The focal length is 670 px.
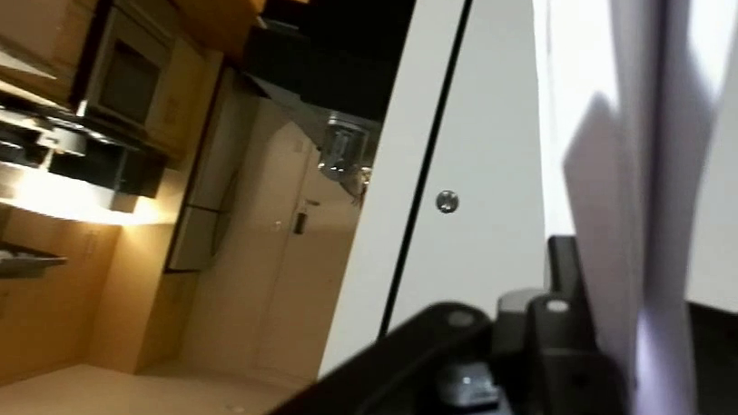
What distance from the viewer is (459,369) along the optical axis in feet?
0.37

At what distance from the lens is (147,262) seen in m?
5.61

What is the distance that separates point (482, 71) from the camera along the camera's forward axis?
1977 millimetres

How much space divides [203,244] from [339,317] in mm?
4546

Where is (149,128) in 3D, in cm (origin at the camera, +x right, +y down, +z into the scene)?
(-150.7, -54.8, 487.4)

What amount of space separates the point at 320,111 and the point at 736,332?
2.00m

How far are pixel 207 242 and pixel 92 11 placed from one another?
265.0cm

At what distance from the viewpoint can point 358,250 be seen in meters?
1.92

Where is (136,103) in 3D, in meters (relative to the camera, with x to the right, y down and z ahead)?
(-1.479, -0.666, 4.533)

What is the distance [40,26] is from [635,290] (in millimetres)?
3337

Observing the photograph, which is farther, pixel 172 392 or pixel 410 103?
pixel 172 392

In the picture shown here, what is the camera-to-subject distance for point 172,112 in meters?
5.39

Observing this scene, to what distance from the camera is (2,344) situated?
14.691 ft

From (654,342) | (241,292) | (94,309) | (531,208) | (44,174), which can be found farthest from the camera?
(241,292)

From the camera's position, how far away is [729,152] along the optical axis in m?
1.85

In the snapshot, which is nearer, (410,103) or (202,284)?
(410,103)

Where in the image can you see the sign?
(621,163)

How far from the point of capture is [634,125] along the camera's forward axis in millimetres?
112
